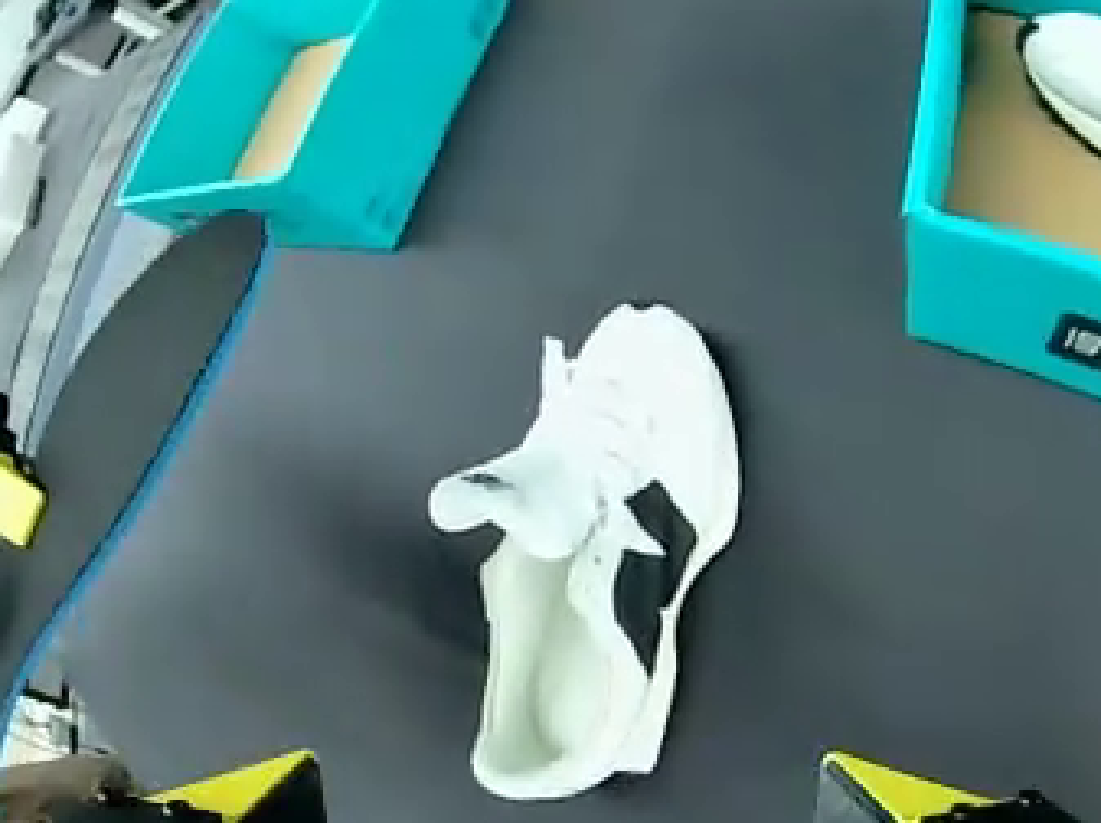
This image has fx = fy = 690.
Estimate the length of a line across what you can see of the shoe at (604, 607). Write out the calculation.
Real size: about 25.0 cm
Opposite edges: (562, 350), (632, 773)
Apparent size = sqrt((632 - 562)^2 + (773 - 350)^2) = 429 px
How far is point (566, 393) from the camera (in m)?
0.36
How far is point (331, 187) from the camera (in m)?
0.47
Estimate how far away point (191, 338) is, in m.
0.18
